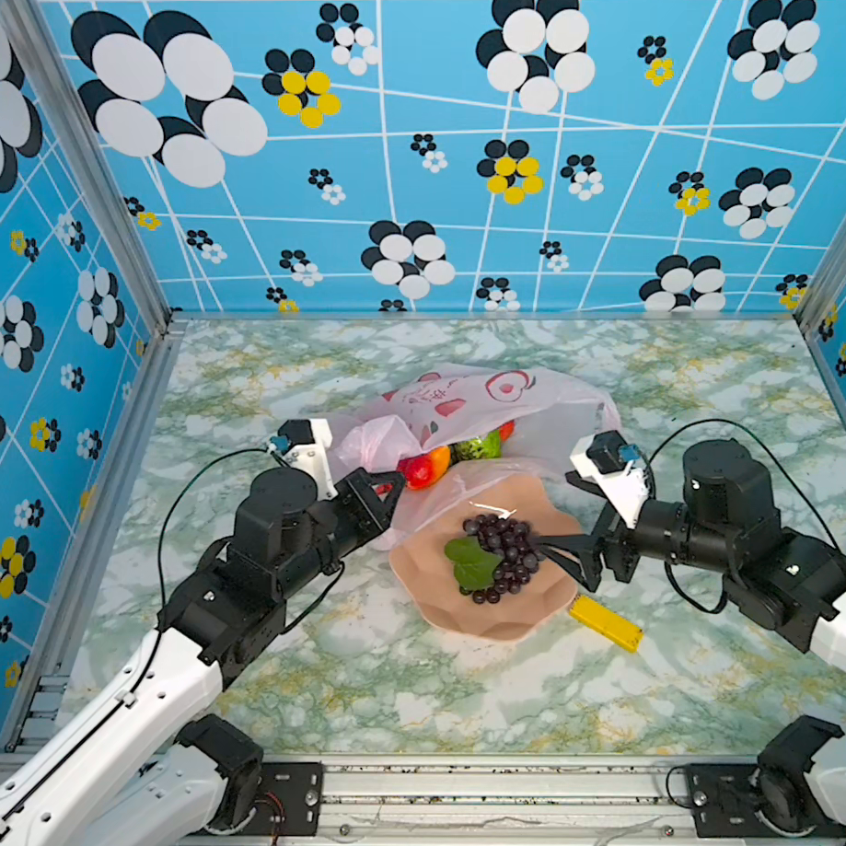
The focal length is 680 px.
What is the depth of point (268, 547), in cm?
55.4
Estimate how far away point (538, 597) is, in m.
0.87
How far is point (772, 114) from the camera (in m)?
0.97
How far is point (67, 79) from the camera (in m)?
0.92
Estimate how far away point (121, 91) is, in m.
0.95
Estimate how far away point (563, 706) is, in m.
0.82
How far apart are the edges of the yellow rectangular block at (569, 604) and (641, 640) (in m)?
0.10
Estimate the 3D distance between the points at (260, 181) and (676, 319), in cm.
76.4
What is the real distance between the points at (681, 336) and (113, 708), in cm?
102.0
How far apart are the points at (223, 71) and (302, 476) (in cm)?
62.5
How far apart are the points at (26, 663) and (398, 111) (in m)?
0.91
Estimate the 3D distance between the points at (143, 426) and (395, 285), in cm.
48.6
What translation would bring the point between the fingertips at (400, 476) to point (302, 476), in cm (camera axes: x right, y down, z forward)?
-7.6, -2.4, -16.6
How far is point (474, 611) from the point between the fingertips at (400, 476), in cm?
23.4
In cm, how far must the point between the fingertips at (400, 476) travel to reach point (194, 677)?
30.9
